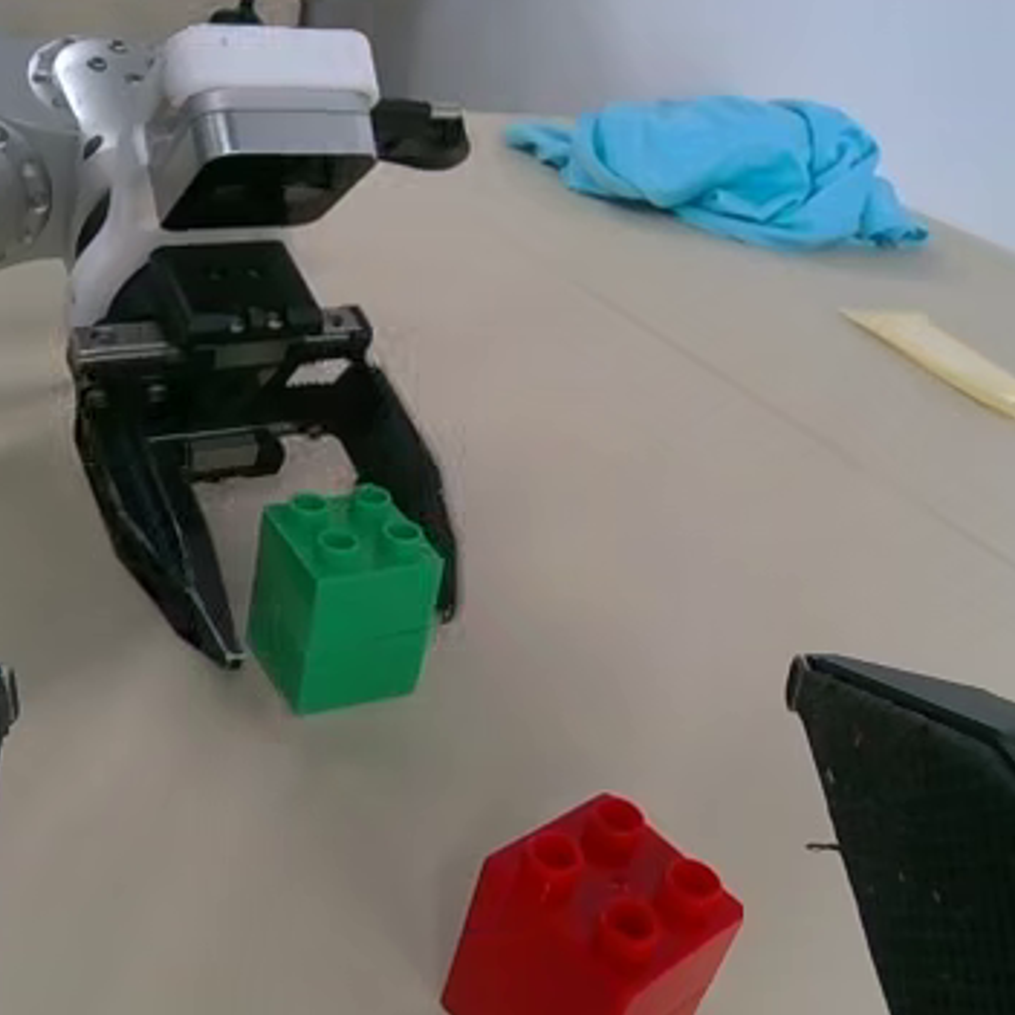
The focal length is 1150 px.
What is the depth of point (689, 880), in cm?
18.0
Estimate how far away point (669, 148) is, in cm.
67.5
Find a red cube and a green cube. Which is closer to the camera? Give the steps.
Red cube: at (594, 944), depth ≈ 16.7 cm
Green cube: at (345, 597), depth ≈ 23.9 cm
Comparison: 16.7 < 23.9
Closer to the camera: red cube
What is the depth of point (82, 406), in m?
0.274
